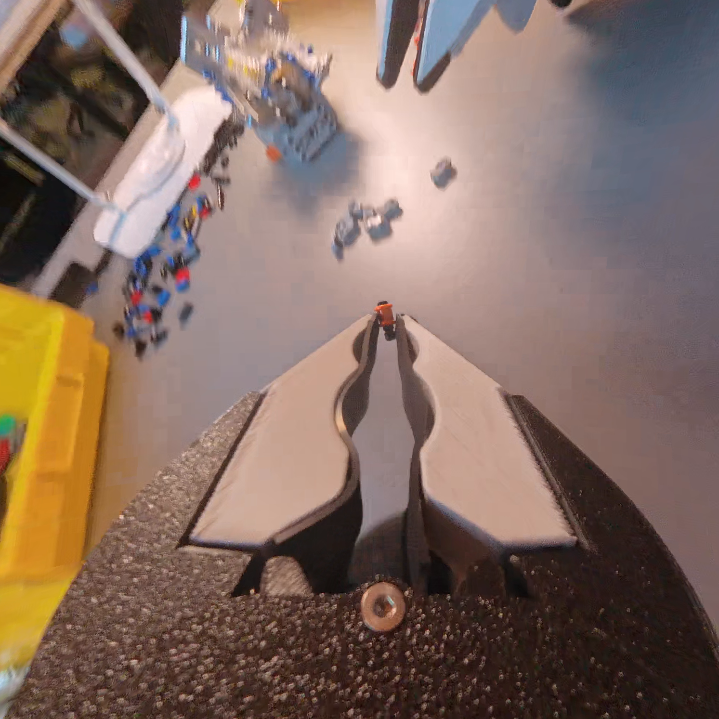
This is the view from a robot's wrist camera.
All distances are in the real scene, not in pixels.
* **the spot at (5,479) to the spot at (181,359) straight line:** 23 cm
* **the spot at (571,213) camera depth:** 19 cm
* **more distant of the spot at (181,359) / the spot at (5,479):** The spot at (5,479)
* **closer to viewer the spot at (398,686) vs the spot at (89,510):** The spot at (398,686)
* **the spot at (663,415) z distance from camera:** 14 cm
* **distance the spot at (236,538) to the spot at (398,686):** 3 cm
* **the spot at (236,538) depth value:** 7 cm
